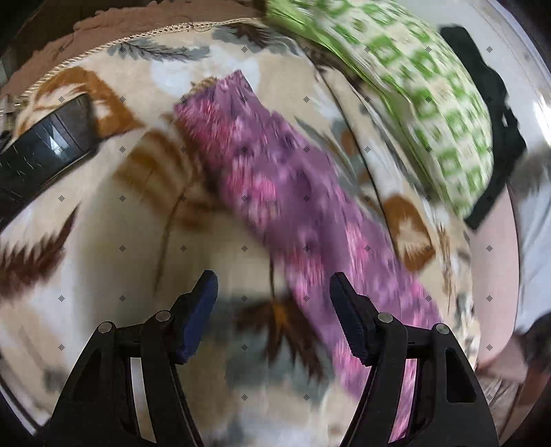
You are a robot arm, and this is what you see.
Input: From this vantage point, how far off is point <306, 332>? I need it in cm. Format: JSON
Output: {"value_cm": 15.8}
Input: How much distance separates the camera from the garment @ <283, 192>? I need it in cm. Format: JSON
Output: {"value_cm": 16.0}
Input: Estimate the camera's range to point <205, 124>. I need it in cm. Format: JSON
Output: {"value_cm": 12.2}
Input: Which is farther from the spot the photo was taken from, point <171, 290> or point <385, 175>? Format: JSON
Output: {"value": "point <385, 175>"}
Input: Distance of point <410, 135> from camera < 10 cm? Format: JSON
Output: {"value": false}
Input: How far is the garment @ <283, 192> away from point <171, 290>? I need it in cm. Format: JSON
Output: {"value_cm": 10.6}
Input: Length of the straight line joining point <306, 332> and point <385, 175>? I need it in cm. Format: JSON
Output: {"value_cm": 20.7}
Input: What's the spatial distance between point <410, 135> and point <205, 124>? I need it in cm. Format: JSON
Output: {"value_cm": 28.9}
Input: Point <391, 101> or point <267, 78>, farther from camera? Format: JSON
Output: {"value": "point <391, 101>"}
